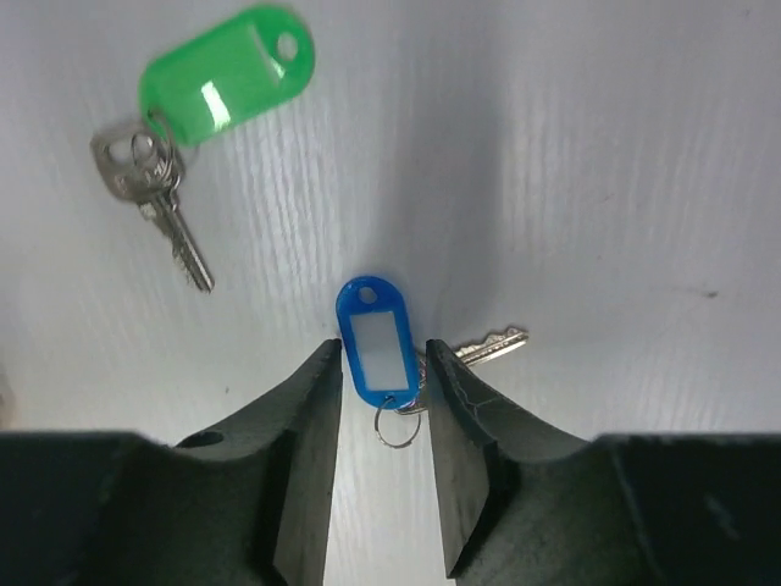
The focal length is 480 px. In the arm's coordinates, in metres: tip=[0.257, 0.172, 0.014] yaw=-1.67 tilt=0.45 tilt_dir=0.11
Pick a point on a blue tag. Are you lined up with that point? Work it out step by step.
Blue tag: pixel (372, 318)
Spot straight below the gripper: (385, 344)
Offset right in the picture ≈ -0.004 m
Offset up in the picture ≈ 0.010 m
Picture right, in the arm's axes = (cos(yaw), sin(yaw)) = (cos(-1.67), sin(-1.67)) = (-0.099, -0.995)
Picture up, in the arm's axes = (-sin(yaw), cos(yaw)) = (0.995, -0.099)
Move = offset right × picture right + offset up × picture up = -0.004 × (-0.099, -0.995) + 0.010 × (0.995, -0.099) = (0.010, 0.003) m
New position = tip + move = (0.257, 0.172) + (0.010, 0.003) = (0.267, 0.175) m
Distance to move = √(0.010² + 0.003²) = 0.010 m
Lined up (within 0.02 m)? 0.010 < 0.02, so yes
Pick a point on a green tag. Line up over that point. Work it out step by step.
Green tag: pixel (253, 61)
Spot straight below the gripper: (385, 344)
Offset right in the picture ≈ -0.032 m
Offset up in the picture ≈ 0.081 m
Picture right, in the arm's axes = (cos(yaw), sin(yaw)) = (cos(-1.67), sin(-1.67)) = (-0.099, -0.995)
Picture up, in the arm's axes = (-sin(yaw), cos(yaw)) = (0.995, -0.099)
Move = offset right × picture right + offset up × picture up = -0.032 × (-0.099, -0.995) + 0.081 × (0.995, -0.099) = (0.084, 0.024) m
New position = tip + move = (0.257, 0.172) + (0.084, 0.024) = (0.341, 0.196) m
Distance to move = √(0.084² + 0.024²) = 0.087 m
Lined up before moving (within 0.02 m)? 0.087 ≥ 0.02, so no
